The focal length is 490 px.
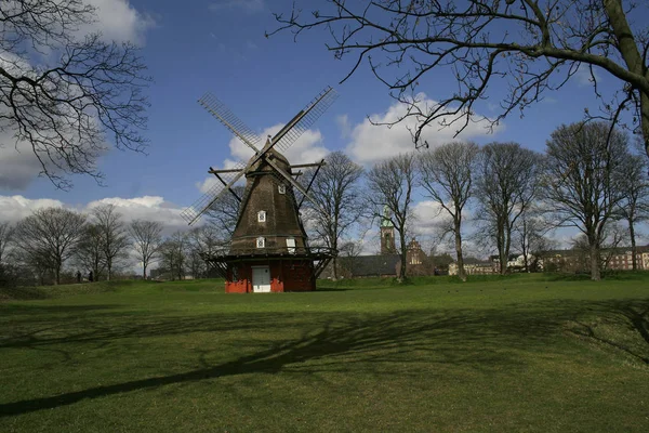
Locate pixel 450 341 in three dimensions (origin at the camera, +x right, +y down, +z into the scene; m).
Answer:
(3.02, 3.00, 11.78)

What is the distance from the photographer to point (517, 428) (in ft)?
19.7

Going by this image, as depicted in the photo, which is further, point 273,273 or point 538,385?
point 273,273

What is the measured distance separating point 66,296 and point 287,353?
36828 mm

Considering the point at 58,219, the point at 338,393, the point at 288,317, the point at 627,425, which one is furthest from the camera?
the point at 58,219

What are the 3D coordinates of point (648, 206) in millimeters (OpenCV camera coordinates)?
(28423, -902, 43094)

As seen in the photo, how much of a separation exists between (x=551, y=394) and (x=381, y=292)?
1019 inches

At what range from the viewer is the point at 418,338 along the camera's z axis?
1226 centimetres

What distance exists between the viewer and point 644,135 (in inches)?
241

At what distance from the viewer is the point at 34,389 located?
24.3 feet

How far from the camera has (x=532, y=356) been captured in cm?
1038

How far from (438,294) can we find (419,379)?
66.4ft

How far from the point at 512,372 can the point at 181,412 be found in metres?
5.89

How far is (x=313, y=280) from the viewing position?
4225 centimetres

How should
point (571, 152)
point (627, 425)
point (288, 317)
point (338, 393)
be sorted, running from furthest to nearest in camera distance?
point (571, 152)
point (288, 317)
point (338, 393)
point (627, 425)

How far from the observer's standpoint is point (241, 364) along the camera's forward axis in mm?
9430

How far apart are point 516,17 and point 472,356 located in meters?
6.95

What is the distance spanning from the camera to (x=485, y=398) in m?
7.27

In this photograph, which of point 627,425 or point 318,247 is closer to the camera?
point 627,425

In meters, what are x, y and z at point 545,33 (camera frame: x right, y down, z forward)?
(2.47, -2.05, 5.48)

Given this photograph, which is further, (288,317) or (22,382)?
(288,317)

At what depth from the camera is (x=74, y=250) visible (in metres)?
75.0

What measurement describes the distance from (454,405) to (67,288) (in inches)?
1801
